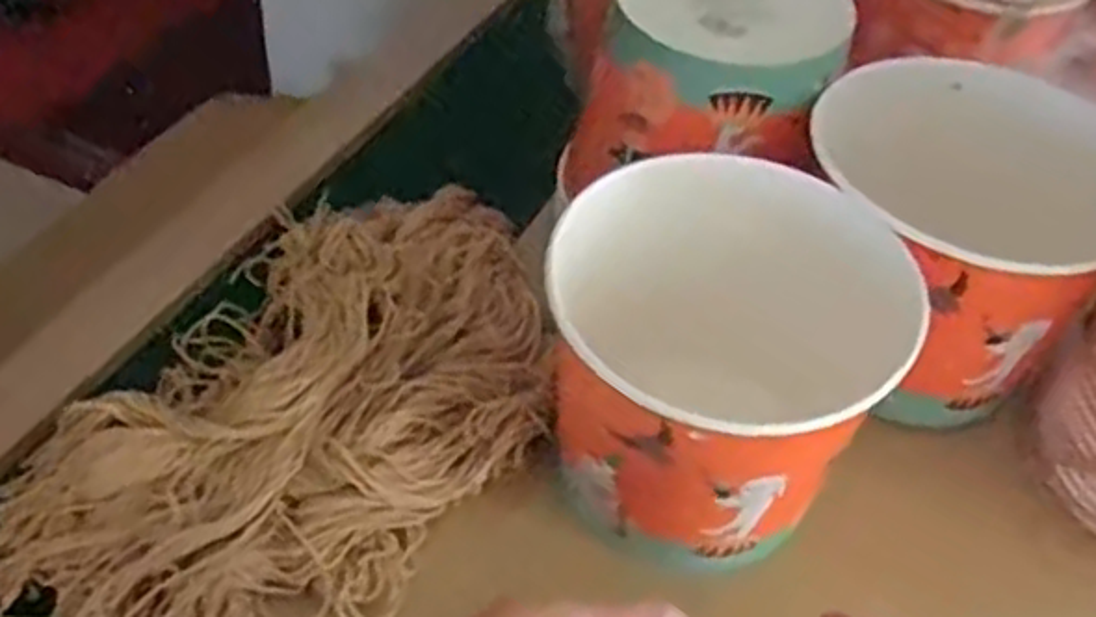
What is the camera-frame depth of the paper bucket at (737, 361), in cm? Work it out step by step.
Opposite edges: (718, 152), (718, 570)
Physical span across the view: about 19.2 cm
Apparent span = 570 - 152 = 418 px
Focal length: about 1080 px
Depth = focal length * physical span / apparent span = 1080 * 19.2 / 418 = 49.6 cm
